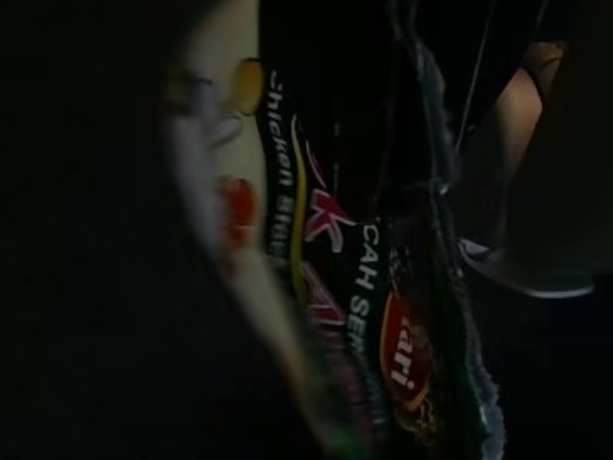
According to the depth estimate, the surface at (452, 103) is 7.5cm from the camera.
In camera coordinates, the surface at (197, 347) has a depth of 65.6cm.
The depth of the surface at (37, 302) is 66.8cm.
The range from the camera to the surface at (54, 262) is 66.8cm.
